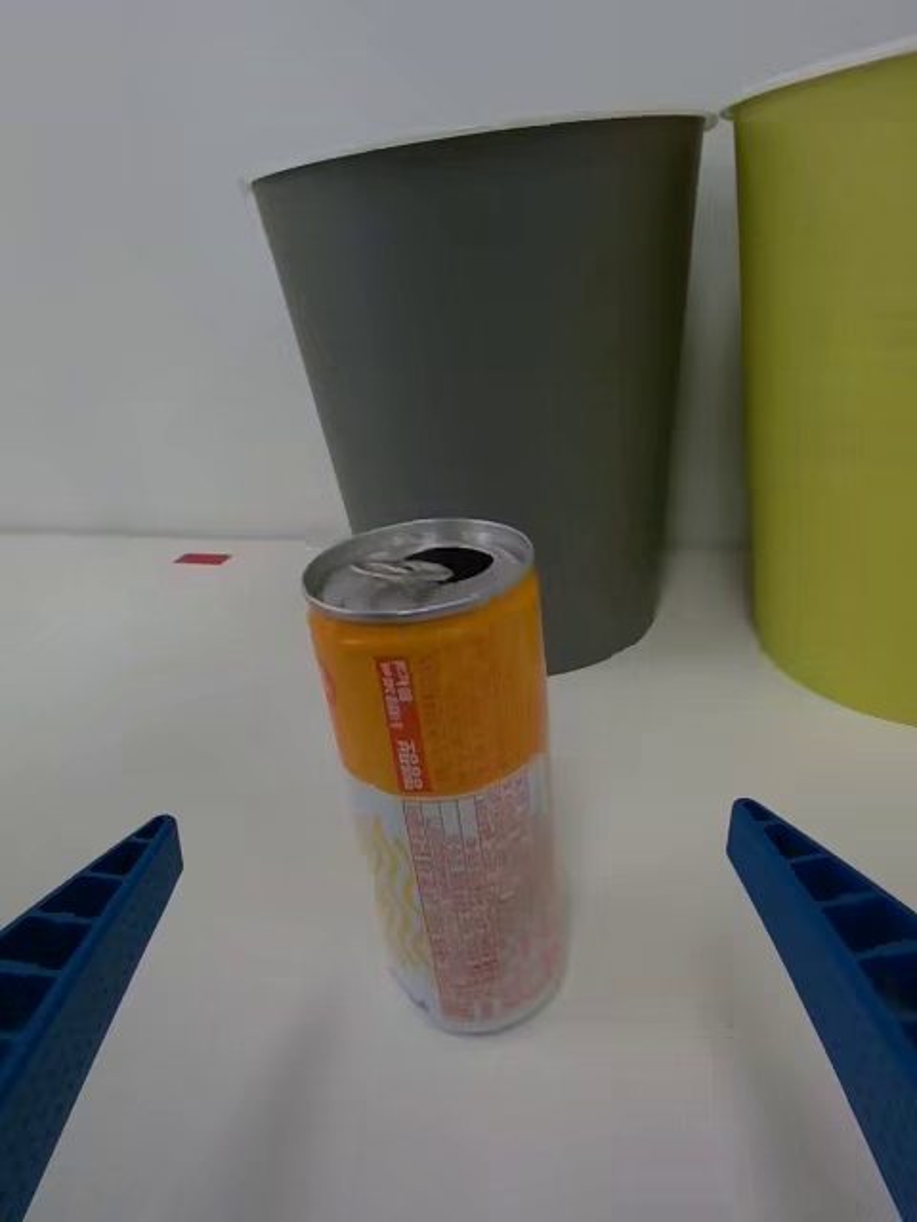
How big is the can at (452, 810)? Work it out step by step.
Physical size ≈ 13.7 cm
Opposite edges: (411, 521), (484, 1030)
Size in pixels = √((484 − 411)² + (1030 − 521)²) = 514 px
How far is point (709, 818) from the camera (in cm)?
26.8
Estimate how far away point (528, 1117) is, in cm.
18.3
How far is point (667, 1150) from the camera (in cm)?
17.3
